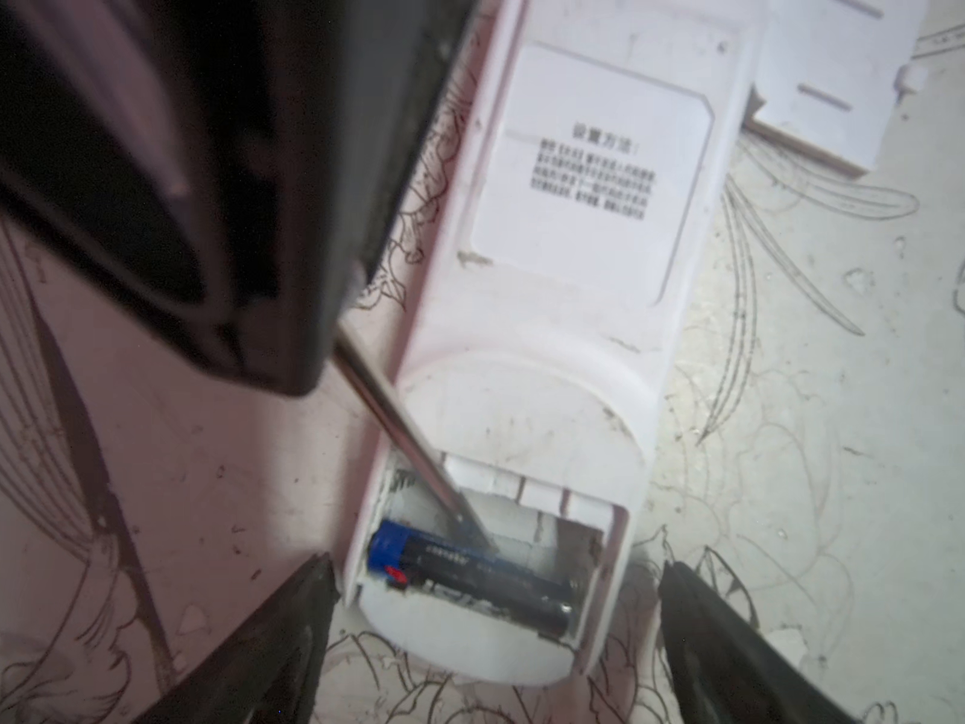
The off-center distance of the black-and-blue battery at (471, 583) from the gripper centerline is 4 mm to the left.
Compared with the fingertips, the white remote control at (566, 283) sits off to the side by 16 mm to the right.
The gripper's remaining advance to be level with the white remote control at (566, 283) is 21 mm.
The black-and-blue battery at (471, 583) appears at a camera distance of 86 mm.
